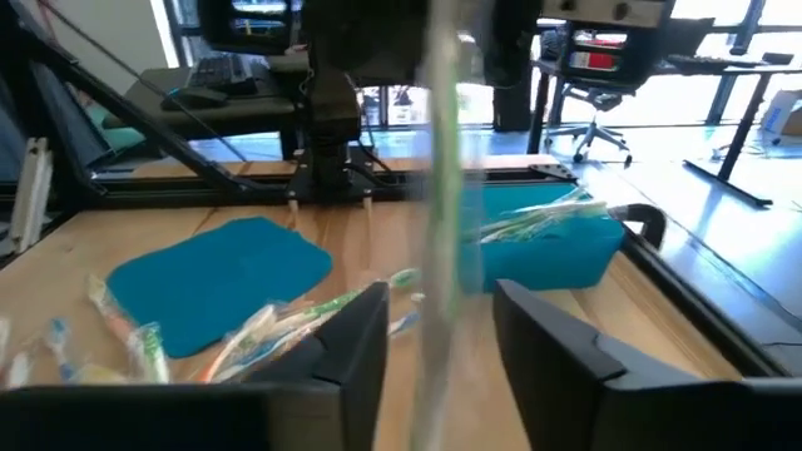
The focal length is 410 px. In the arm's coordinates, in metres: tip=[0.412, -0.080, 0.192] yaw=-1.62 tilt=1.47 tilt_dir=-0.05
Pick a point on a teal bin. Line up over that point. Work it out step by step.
Teal bin: at (558, 262)
Spot straight below the gripper: (448, 293)
Offset right in the image ≈ 0.139 m
Offset up in the image ≈ 0.259 m
Image right, in the arm's axes = (cos(yaw), sin(yaw)) = (cos(-1.62), sin(-1.62)) = (-0.049, -0.999)
Image up, in the arm's axes = (-sin(yaw), cos(yaw)) = (0.999, -0.049)
Move = offset right × image right + offset up × image up = 0.139 × (-0.049, -0.999) + 0.259 × (0.999, -0.049) = (0.252, -0.152) m
Target = tip + move = (0.412, -0.080) + (0.252, -0.152) = (0.664, -0.232) m
Distance to move = √(0.252² + (-0.152)²) = 0.294 m
Lined up before the move (within 0.02 m)? 0.294 ≥ 0.02, so no
